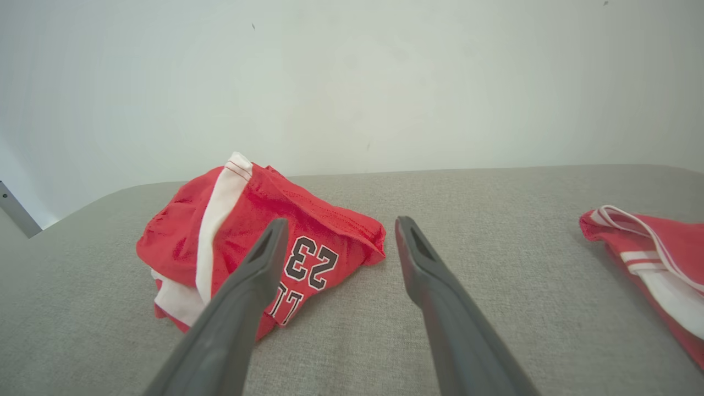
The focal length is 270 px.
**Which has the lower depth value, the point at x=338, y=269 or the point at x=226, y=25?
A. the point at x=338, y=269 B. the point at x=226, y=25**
A

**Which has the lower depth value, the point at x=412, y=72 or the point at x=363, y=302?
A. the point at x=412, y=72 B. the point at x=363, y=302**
B

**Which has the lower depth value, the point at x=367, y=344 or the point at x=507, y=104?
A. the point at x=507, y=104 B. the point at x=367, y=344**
B

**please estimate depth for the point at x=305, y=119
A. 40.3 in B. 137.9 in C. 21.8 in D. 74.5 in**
C

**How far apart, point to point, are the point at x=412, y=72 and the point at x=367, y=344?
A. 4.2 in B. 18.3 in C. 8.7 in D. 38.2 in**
B

